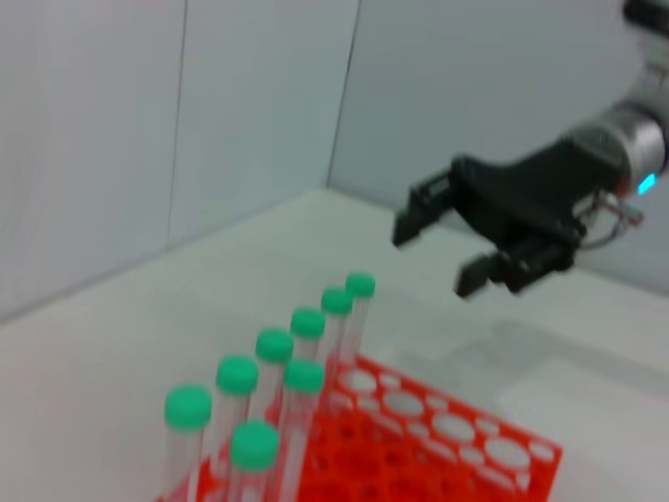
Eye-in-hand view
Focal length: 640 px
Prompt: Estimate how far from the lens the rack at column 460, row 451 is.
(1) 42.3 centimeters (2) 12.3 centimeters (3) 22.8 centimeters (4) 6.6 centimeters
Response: (1)

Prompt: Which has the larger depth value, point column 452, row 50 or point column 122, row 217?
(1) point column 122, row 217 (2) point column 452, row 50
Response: (2)

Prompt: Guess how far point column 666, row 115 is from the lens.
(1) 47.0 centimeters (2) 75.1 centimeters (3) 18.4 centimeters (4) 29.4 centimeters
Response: (1)

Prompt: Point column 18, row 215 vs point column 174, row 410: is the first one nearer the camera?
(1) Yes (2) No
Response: (2)

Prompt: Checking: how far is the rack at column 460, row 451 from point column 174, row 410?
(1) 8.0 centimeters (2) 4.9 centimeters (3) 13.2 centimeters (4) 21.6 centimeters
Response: (4)

